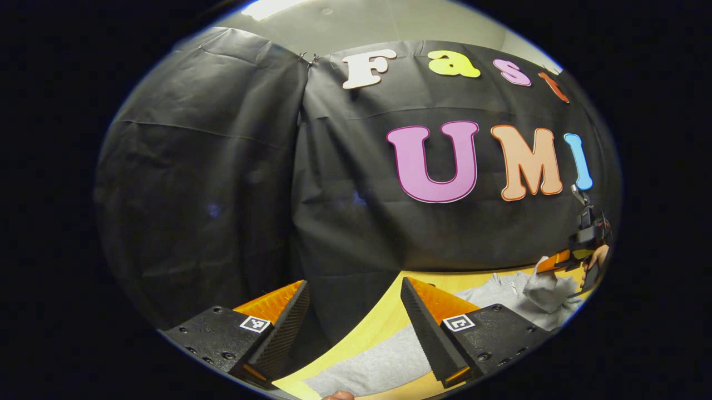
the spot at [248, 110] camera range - 42 centimetres
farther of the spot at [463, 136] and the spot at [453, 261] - The spot at [453, 261]
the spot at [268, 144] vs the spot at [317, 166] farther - The spot at [317, 166]
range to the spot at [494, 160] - 46 centimetres
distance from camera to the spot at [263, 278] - 48 centimetres
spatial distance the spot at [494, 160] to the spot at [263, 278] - 90 centimetres
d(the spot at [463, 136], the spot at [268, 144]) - 67 centimetres
